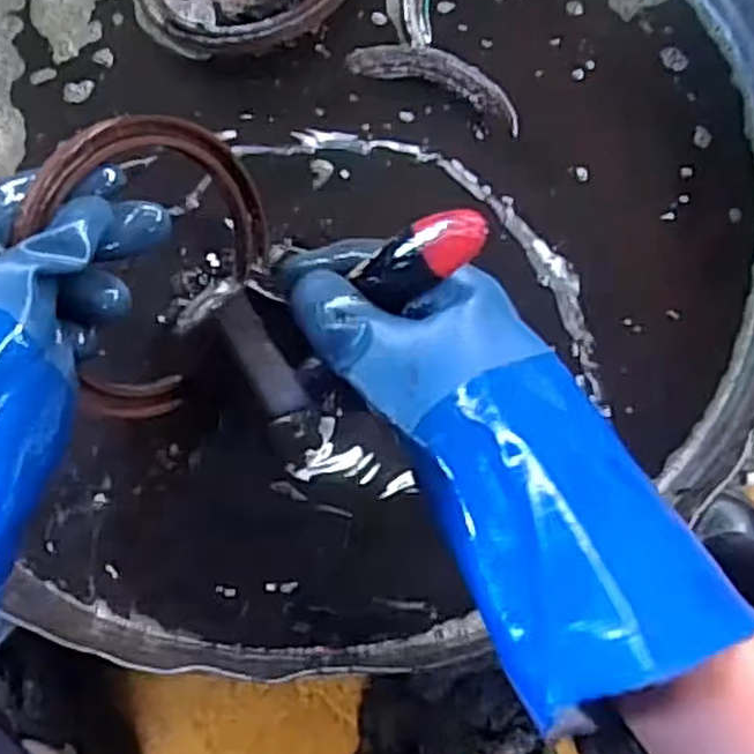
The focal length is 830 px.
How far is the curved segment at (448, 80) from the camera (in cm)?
52.8
